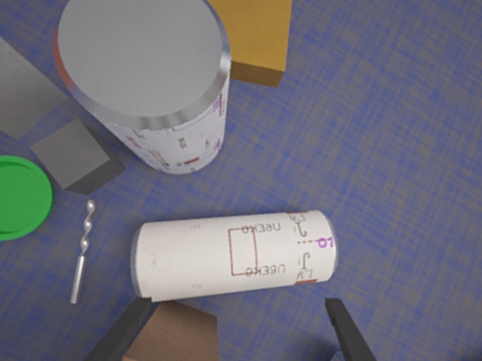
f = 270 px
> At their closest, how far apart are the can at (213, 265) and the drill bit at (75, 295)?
About 4.2 cm.
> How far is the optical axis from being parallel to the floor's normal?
About 11°.
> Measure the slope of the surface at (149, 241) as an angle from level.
About 34°.
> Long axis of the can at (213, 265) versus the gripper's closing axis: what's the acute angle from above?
About 5°.
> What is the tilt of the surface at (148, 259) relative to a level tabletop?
About 8°.
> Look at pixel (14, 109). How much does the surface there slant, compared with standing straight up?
About 29°.
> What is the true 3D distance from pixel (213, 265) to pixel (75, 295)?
About 11.2 cm.
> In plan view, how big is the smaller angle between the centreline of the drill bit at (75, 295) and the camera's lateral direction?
About 83°.
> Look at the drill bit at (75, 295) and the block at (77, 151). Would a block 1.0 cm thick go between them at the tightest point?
No.
